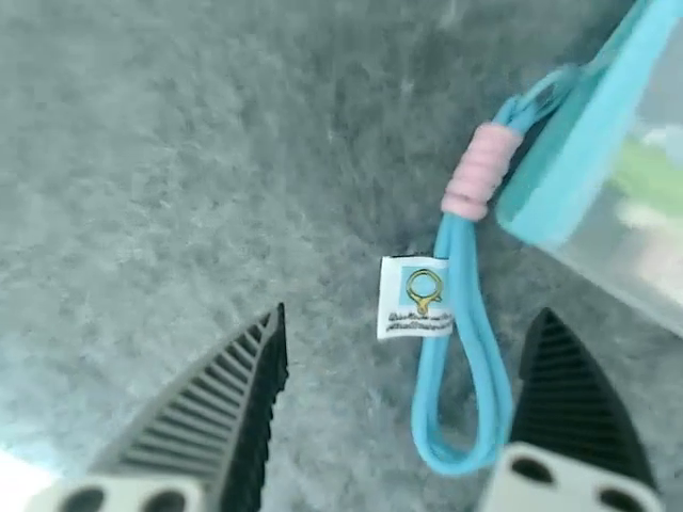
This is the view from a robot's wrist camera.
What's the range from the camera to the blue strap? Use metres.
Answer: 0.16 metres
Camera-to-pink coil range? Use metres.
Answer: 0.15 metres
Give me a length estimate for the pink coil. Use metres.
Answer: 0.03 metres
